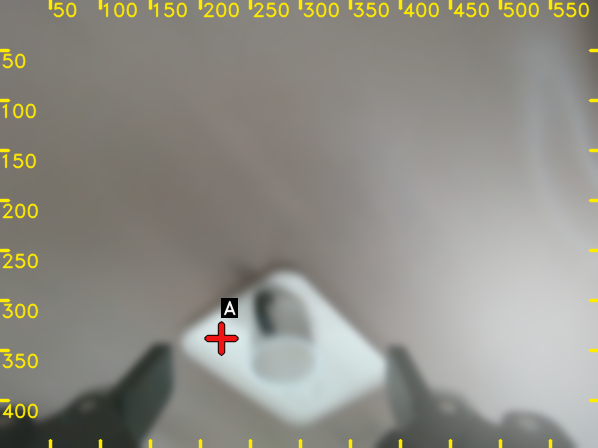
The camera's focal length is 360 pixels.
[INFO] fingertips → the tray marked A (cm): 41
